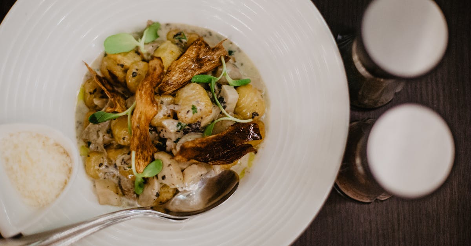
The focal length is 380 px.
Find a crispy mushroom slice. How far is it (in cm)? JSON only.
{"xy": [145, 115], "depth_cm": 25.8}
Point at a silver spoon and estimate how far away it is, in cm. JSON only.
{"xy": [165, 211], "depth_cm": 27.6}
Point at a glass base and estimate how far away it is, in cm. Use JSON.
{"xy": [358, 167], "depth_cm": 28.2}
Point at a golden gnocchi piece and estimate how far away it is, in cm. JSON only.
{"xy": [192, 103], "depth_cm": 26.7}
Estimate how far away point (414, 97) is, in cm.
30.9
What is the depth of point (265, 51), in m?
0.291
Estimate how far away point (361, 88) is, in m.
0.297
